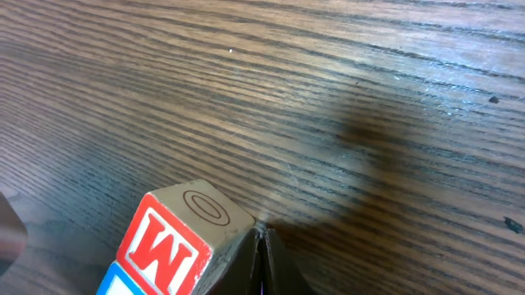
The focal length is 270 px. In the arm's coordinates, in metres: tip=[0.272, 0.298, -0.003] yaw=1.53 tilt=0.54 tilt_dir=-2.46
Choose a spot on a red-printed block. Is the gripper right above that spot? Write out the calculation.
Red-printed block: pixel (189, 222)
Where the gripper would land: (266, 237)
Error right in the picture ≈ -0.015 m
Error up in the picture ≈ 0.011 m
Picture right, in the arm's axes = (cos(yaw), sin(yaw)) = (cos(1.53), sin(1.53)) = (0.041, 0.999)
Picture up, in the arm's axes = (-sin(yaw), cos(yaw)) = (-0.999, 0.041)
Move = error right × picture right + error up × picture up = -0.015 × (0.041, 0.999) + 0.011 × (-0.999, 0.041) = (-0.012, -0.015) m
Goal = tip + move = (0.272, 0.298) + (-0.012, -0.015) = (0.260, 0.283) m
Distance to move = √((-0.012)² + (-0.015)²) = 0.019 m
Lined up (within 0.02 m)? 0.019 < 0.02, so yes
